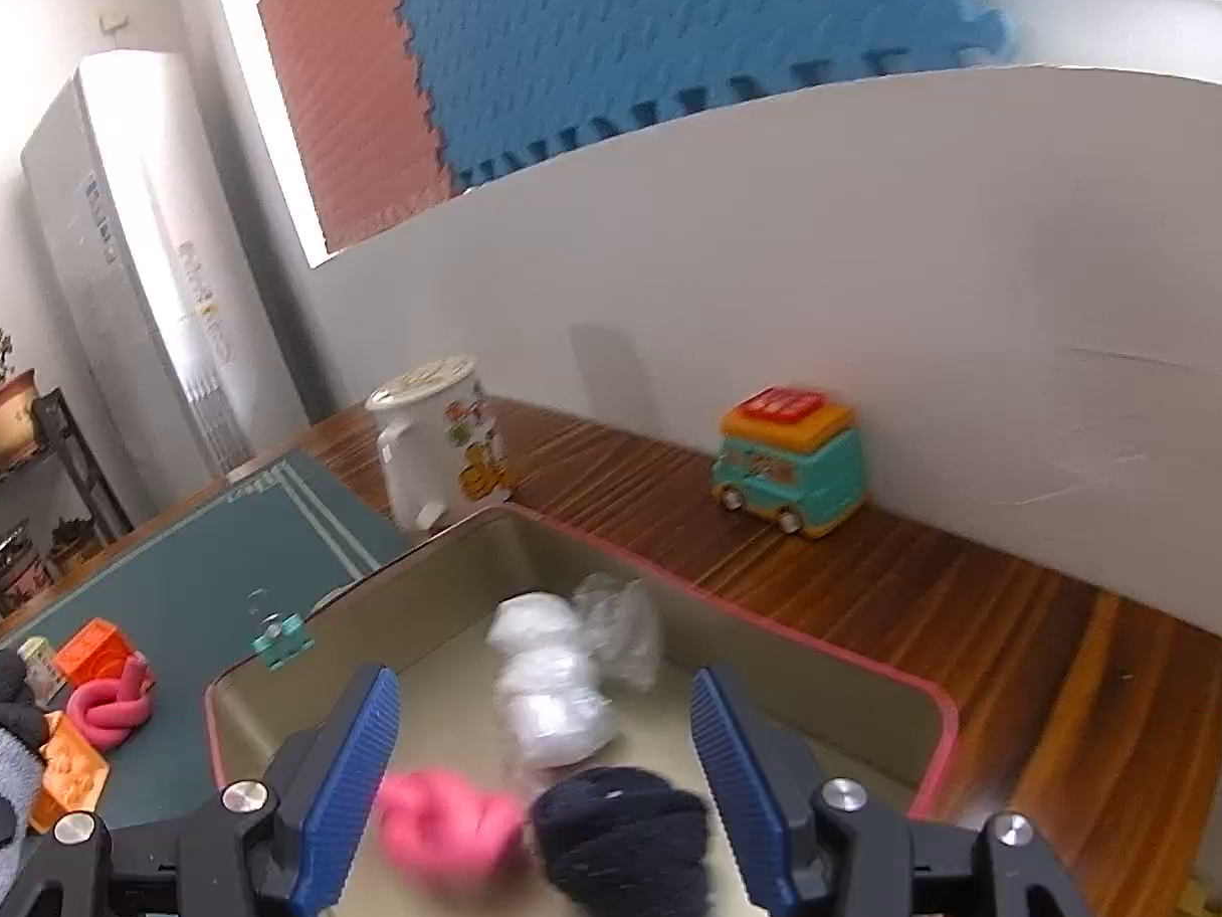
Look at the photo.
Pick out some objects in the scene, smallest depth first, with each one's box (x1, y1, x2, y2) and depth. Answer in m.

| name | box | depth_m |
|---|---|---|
| pink toy | [376, 768, 525, 884] | 0.185 |
| clear plastic bag | [495, 645, 615, 769] | 0.221 |
| clear plastic bag | [573, 573, 662, 690] | 0.236 |
| clear plastic bag | [487, 592, 583, 658] | 0.244 |
| teal binder clip | [249, 589, 314, 671] | 0.261 |
| orange toy block | [29, 712, 110, 833] | 0.271 |
| toy bus | [712, 387, 866, 538] | 0.297 |
| pink toy | [66, 653, 154, 751] | 0.316 |
| orange toy block | [55, 618, 133, 687] | 0.341 |
| white pitcher | [366, 356, 513, 534] | 0.416 |
| potted plant | [49, 518, 103, 575] | 1.360 |

